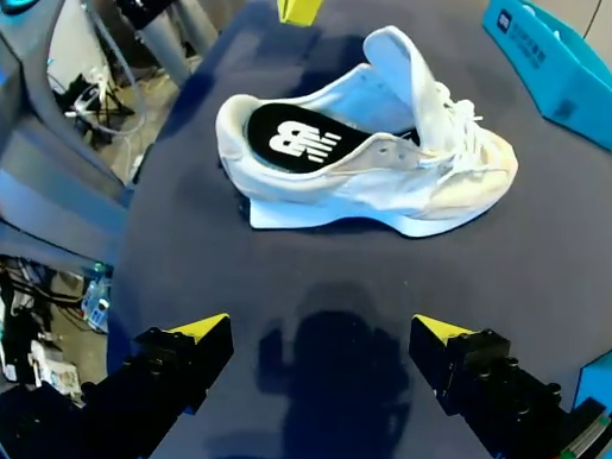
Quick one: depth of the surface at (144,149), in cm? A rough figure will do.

Estimated at 140 cm.

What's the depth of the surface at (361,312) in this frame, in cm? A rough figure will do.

Maybe 21 cm.

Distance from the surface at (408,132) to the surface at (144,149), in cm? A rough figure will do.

I get 177 cm.

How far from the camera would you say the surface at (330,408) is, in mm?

I'd say 187 mm.

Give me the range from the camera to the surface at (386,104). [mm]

Depth: 184 mm.

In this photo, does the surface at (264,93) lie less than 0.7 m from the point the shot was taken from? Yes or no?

Yes

